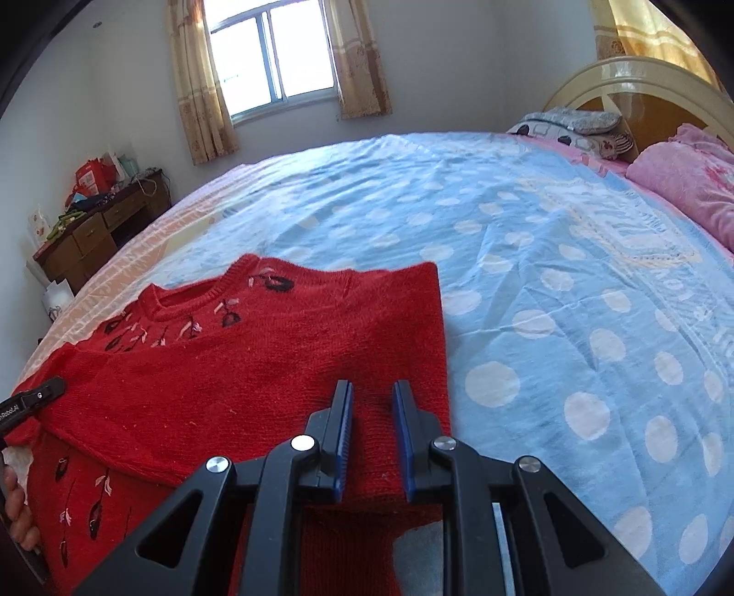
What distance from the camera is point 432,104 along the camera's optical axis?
1566 mm

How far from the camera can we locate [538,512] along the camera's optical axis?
0.047 meters

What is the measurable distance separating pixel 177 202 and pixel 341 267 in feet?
8.041

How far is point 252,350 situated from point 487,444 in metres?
0.143

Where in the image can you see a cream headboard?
[642, 83]

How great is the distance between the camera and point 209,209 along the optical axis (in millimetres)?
530

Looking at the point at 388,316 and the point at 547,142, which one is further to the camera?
the point at 547,142

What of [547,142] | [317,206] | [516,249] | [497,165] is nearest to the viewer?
[516,249]

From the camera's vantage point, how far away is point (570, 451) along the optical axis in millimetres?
98

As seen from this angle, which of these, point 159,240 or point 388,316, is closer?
point 388,316

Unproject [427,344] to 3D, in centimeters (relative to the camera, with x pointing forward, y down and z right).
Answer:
(14.1, 1.4, 2.9)

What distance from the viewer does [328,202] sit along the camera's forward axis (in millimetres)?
384

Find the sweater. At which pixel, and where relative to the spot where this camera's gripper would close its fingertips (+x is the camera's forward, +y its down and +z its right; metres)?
(253, 366), offset (0.024, -0.008, -0.069)

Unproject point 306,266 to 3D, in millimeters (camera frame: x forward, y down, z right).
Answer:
(260, -48, -60)

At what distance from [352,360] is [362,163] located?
1.965 ft

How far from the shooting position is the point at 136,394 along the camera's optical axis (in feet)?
0.499

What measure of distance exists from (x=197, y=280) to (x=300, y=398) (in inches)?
9.49

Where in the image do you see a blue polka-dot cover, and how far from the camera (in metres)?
[574,298], 0.172 metres

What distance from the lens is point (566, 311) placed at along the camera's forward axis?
16.4cm

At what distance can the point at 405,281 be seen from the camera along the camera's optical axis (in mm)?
174
